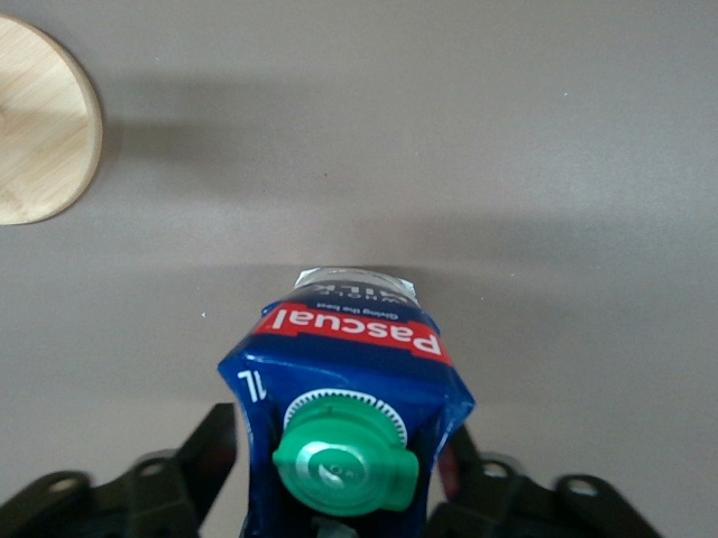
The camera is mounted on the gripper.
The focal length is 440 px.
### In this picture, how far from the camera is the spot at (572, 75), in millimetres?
270 millimetres

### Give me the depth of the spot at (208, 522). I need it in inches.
12.2 inches

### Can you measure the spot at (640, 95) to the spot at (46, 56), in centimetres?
36.1 centimetres

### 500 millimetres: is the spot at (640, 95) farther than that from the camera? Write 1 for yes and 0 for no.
0

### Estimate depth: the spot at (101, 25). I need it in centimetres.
26.0 centimetres

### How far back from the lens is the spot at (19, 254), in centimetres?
28.0 centimetres

